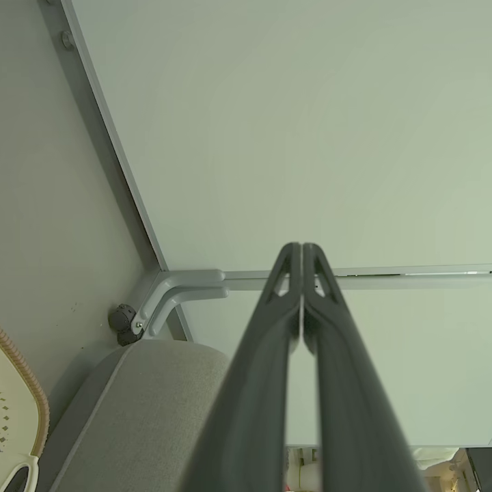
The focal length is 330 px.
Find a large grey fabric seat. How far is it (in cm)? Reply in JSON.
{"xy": [122, 439], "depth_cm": 52.7}
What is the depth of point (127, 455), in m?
0.506
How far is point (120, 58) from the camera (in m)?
0.636
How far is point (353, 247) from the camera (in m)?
0.863
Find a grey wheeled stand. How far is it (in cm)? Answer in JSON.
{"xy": [180, 288], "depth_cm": 95.2}
